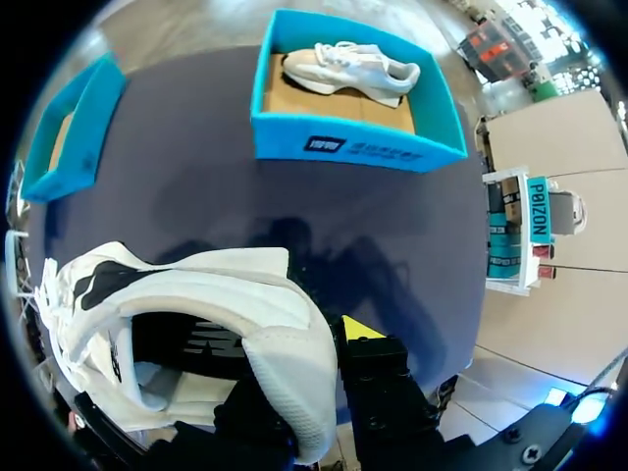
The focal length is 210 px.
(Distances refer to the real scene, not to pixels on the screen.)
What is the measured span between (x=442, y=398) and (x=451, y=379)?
1.087 feet

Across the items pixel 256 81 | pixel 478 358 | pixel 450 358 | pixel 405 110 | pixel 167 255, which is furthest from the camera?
pixel 478 358

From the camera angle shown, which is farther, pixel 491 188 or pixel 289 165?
pixel 491 188

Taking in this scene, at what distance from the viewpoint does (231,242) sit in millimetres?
321

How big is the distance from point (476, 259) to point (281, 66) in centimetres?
73.4

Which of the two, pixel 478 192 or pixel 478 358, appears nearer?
pixel 478 192

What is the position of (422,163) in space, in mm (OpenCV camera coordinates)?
(189, -156, 362)

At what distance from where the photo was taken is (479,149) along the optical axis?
5.556 ft

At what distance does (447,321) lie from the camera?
482 mm

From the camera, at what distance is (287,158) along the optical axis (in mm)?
337

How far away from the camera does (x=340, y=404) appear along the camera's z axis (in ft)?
1.263

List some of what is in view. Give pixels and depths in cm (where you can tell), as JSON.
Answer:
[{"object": "shoebox", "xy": [354, 147], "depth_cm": 30.3}, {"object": "sneaker", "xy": [195, 295]}]

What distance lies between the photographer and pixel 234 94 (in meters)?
0.306

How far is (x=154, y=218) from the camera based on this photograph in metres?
0.273

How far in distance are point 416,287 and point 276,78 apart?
0.555 metres

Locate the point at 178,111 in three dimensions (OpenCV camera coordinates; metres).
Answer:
(-0.303, -0.263, 0.271)

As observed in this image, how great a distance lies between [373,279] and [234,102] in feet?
1.488

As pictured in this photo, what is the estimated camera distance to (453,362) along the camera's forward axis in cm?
51.3
